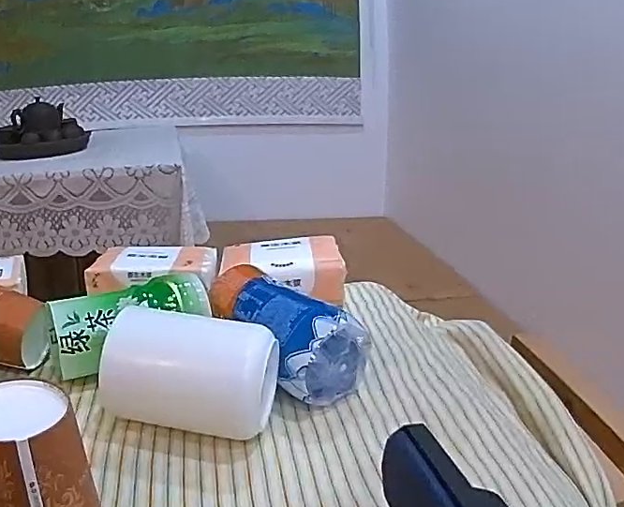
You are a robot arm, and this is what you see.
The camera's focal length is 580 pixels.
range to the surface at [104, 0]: 1.6 meters.
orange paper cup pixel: [32, 483]
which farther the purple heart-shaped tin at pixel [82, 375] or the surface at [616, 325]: Not in frame.
